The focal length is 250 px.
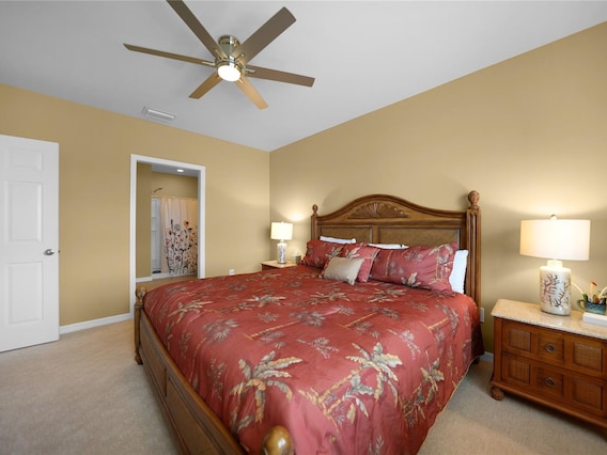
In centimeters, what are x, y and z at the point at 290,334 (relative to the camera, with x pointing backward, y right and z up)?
(-118, -6, -50)

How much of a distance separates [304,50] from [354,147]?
1.53m

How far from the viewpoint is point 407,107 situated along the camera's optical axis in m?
2.89

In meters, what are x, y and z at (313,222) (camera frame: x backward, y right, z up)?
(-3.88, 0.16, 0.07)

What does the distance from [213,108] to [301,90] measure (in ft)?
3.97

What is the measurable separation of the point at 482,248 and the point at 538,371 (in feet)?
3.38

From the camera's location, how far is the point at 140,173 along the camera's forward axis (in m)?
5.29

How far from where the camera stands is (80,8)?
1.78 meters

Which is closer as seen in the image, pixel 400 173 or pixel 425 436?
pixel 425 436

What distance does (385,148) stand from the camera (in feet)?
10.2

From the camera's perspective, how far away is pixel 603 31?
1.84 metres

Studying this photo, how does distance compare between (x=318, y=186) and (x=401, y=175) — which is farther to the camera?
(x=318, y=186)

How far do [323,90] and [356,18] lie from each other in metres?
0.95

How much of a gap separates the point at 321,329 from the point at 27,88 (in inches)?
156

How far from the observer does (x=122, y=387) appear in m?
1.99

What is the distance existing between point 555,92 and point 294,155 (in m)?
3.21

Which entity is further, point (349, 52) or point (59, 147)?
point (59, 147)

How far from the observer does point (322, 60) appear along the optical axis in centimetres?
226

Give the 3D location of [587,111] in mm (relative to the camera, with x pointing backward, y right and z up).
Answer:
(-1896, 2144, 875)

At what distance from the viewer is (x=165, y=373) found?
150 centimetres

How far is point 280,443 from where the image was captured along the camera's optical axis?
0.64 metres

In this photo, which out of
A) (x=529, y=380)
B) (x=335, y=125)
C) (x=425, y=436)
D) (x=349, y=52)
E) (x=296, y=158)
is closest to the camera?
(x=425, y=436)

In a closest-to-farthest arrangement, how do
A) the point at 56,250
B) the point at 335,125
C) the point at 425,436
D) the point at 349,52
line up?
the point at 425,436
the point at 349,52
the point at 56,250
the point at 335,125
